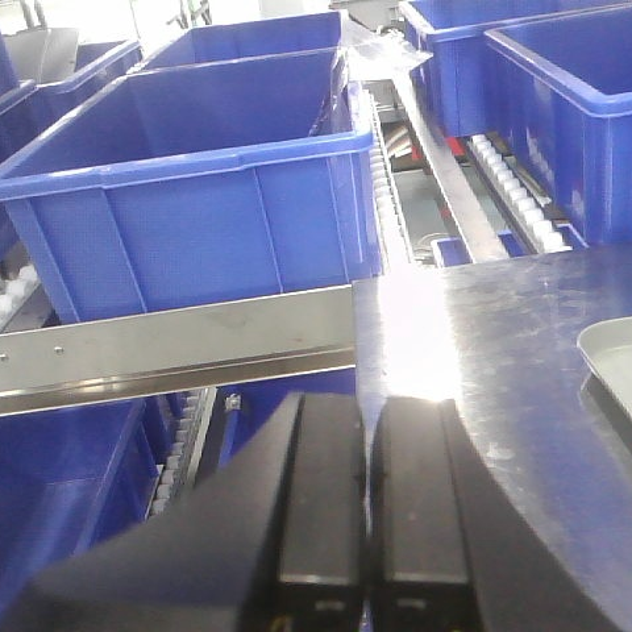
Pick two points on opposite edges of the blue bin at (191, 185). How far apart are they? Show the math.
Actual size ≈ 32.0 cm
Edge pixels: (9, 211), (367, 160)
Apparent size = sqrt((367 - 9)^2 + (211 - 160)^2) = 362 px
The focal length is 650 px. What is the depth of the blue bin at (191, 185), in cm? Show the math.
Distance = focal length * actual size / apparent size = 650 * 32.0 / 362 = 57.5 cm
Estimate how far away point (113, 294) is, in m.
0.63
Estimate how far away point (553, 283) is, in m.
0.55
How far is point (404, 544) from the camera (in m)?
0.08
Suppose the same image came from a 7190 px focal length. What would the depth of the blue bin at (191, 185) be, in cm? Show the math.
Distance = focal length * actual size / apparent size = 7190 * 32.0 / 362 = 635.6 cm
